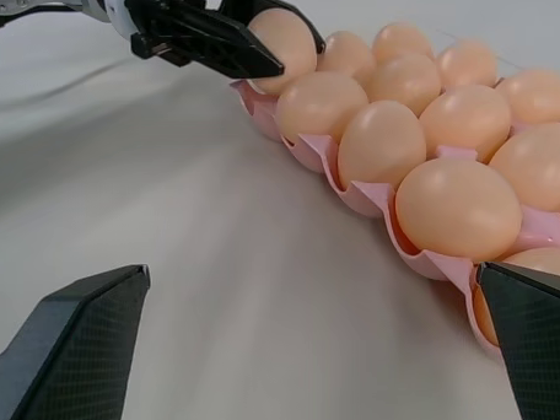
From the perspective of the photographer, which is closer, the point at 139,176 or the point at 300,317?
the point at 300,317

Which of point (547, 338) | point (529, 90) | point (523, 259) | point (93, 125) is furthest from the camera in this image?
point (93, 125)

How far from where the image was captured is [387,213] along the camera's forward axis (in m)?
0.196

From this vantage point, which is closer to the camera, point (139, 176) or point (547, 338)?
point (547, 338)

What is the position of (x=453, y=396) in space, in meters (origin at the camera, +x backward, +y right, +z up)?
(-0.172, 0.064, -0.068)

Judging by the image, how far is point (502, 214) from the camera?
0.175 m

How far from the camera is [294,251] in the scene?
0.783 feet

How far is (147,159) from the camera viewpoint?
31.2 cm

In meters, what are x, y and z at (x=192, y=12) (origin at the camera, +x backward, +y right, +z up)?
(-0.265, -0.047, 0.104)

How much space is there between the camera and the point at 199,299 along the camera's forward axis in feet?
0.713

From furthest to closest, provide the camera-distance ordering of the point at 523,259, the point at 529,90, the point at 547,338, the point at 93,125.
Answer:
1. the point at 93,125
2. the point at 529,90
3. the point at 523,259
4. the point at 547,338

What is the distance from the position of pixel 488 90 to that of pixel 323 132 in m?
0.082

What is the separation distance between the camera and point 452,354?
7.36 inches

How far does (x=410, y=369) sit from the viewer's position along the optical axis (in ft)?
0.598

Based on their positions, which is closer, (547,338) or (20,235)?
(547,338)

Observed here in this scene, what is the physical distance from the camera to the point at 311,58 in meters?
0.279

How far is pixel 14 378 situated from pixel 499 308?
3.37 inches

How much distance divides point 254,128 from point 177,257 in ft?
0.412

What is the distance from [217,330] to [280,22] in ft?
0.563

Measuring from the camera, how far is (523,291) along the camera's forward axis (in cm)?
8.5

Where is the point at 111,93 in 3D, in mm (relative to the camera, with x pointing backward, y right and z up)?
(-380, -129, 89)

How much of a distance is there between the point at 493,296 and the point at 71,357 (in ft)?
0.262

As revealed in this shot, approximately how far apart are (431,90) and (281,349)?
166 mm
